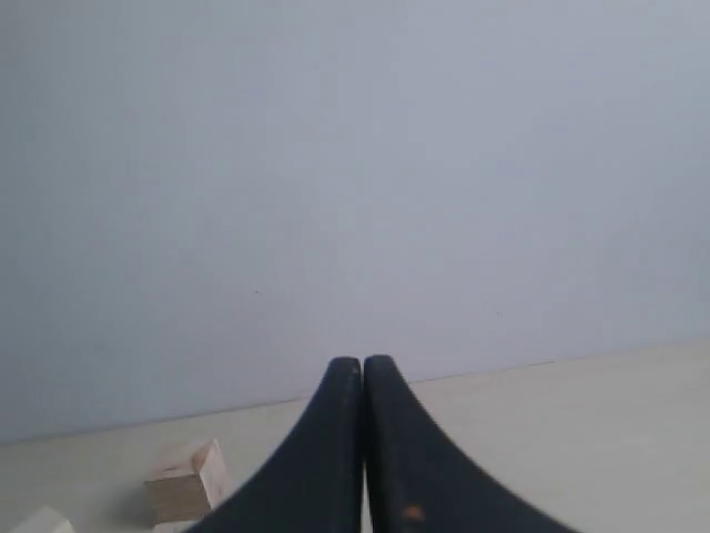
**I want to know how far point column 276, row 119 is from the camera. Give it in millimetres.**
approx. 625 millimetres

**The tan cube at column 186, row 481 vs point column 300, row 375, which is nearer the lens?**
the tan cube at column 186, row 481

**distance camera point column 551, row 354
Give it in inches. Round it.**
approx. 28 inches

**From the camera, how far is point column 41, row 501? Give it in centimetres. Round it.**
approx. 65 centimetres

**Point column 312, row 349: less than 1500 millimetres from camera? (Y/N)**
Y

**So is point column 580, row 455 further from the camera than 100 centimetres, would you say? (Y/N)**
N

